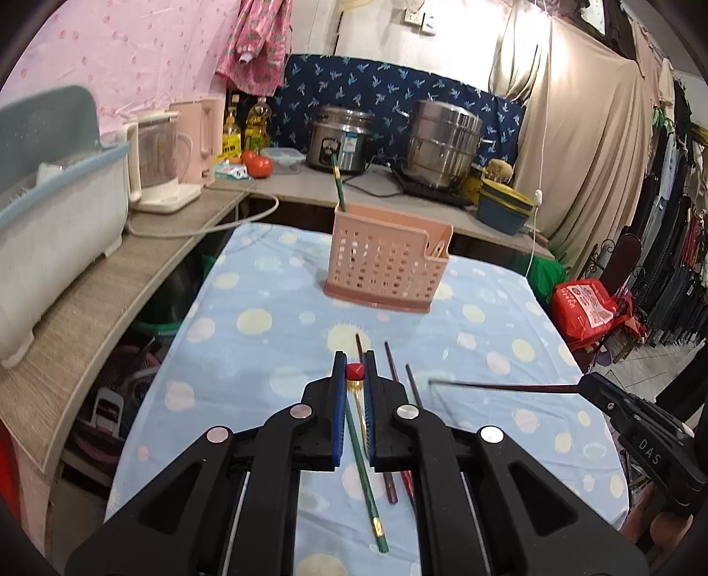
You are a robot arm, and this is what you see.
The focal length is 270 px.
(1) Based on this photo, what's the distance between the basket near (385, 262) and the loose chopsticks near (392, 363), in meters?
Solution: 0.15 meters
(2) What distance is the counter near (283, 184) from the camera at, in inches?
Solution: 32 inches
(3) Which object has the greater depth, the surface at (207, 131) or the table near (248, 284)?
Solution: The surface at (207, 131)
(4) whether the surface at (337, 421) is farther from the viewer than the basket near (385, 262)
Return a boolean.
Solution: False
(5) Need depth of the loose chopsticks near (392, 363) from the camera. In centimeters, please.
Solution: 36 centimeters
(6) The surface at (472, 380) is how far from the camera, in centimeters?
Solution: 35 centimeters
